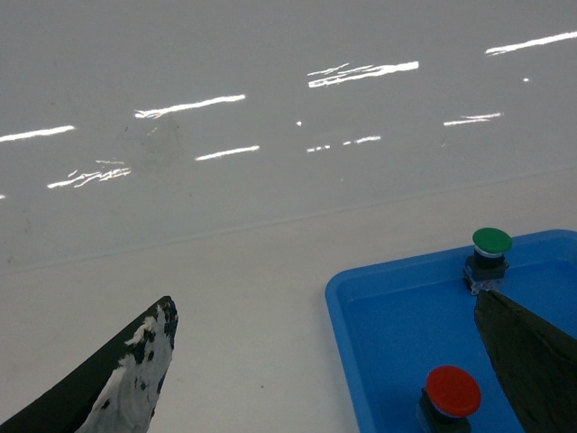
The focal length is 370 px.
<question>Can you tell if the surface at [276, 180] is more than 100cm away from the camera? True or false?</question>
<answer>False.</answer>
